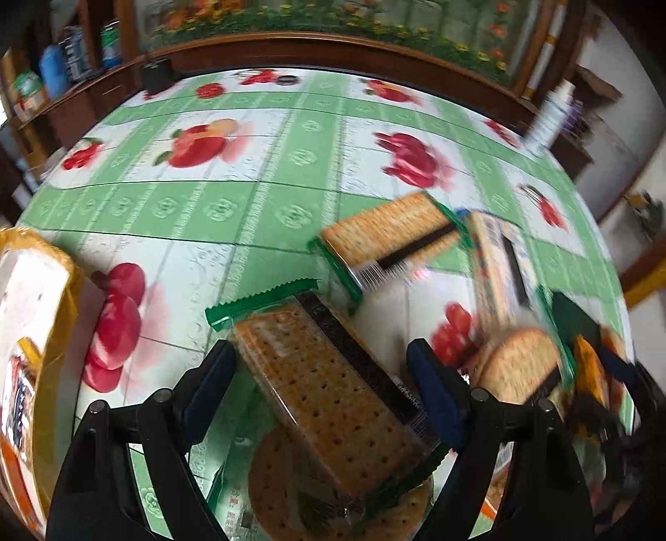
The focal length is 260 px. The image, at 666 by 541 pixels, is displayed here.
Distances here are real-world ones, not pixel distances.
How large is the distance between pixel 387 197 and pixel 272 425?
17.3 centimetres

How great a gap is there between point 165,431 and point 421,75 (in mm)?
1213

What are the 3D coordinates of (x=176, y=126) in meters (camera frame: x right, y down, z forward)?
(-0.166, -0.169, 0.226)

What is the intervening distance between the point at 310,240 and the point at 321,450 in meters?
0.121

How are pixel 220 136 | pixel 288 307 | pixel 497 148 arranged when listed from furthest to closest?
pixel 497 148 → pixel 220 136 → pixel 288 307

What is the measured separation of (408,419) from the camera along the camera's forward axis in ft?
0.279

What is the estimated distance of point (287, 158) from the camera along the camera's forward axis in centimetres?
20.1

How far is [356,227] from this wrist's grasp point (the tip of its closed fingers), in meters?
0.066

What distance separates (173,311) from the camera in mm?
131

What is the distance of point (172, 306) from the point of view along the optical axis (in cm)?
13.2

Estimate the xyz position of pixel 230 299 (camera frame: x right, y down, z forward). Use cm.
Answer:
(-5.0, 1.5, 13.8)

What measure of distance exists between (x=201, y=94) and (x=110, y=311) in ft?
1.043

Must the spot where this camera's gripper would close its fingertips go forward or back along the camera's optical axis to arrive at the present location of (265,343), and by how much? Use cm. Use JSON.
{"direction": "back", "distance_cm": 2.5}

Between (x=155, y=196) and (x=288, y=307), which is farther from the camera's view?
(x=155, y=196)

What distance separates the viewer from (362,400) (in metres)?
0.091

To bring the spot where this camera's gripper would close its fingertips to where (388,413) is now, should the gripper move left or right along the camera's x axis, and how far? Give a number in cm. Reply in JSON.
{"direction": "right", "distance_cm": 2.7}

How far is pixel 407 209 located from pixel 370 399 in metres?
0.118

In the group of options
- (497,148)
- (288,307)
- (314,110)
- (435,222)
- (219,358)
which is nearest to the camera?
(219,358)

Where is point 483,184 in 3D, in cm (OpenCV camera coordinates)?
(17.5, -9.5, 22.1)

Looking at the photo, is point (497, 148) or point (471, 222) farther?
point (497, 148)

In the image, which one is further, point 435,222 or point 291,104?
point 291,104

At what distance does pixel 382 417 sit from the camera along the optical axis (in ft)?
0.281

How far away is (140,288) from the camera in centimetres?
13.4

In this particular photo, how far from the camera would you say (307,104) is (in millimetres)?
260

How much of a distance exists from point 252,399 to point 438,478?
4.42 inches

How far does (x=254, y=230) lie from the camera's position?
162 millimetres

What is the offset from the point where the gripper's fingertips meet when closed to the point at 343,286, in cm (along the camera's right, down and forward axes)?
(1.4, -2.7, 1.8)
